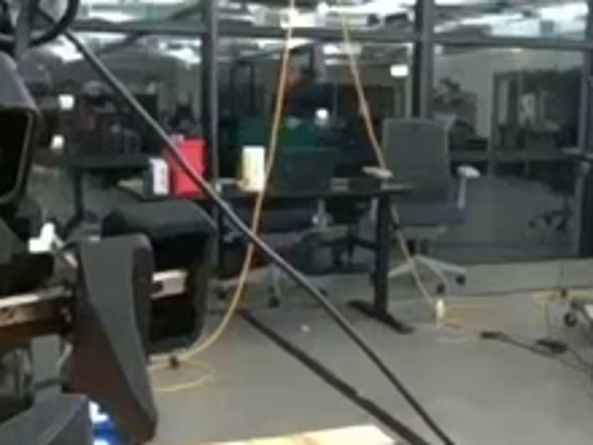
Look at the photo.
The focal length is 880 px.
1. From where the camera sits, does the spot at pixel (76, 343) lie nearer than the spot at pixel (270, 17)? Return a boolean.
true
2. How far into the scene is the spot at pixel (373, 76), counting from the camera? Measure in meters. No need to be exact.
5.3
3. Who is nearer to the camera, the spot at pixel (128, 298) or the spot at pixel (489, 314)?
spot at pixel (128, 298)
4. How far is the spot at pixel (128, 298) from the spot at pixel (260, 416)? Measure in meters. No need to be exact.
3.2
5. Which lies at the greater depth: the spot at pixel (260, 416) or the spot at pixel (106, 149)?
spot at pixel (106, 149)
6. how far apart the spot at pixel (489, 314) and the spot at pixel (270, 17)
Measure in meters. No need to be exact.
2.1
